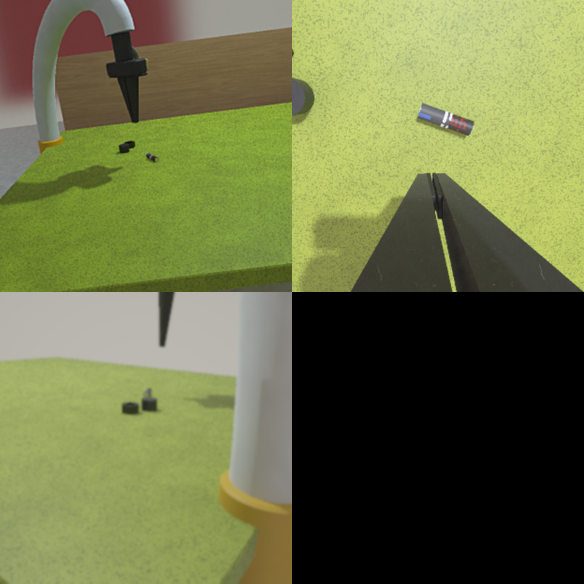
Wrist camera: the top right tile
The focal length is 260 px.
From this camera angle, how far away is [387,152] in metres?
0.24

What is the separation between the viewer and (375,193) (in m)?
0.25

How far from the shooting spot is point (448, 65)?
0.783ft

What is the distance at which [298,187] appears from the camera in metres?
0.24

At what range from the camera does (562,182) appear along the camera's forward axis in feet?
0.89

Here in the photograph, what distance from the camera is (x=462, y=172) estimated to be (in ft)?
0.84

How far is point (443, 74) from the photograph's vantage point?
0.24 metres

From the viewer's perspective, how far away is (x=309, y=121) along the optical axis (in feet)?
0.76

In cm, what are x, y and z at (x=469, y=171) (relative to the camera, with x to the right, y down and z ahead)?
(2.9, 2.6, 25.8)

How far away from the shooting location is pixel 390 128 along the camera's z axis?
0.24 meters
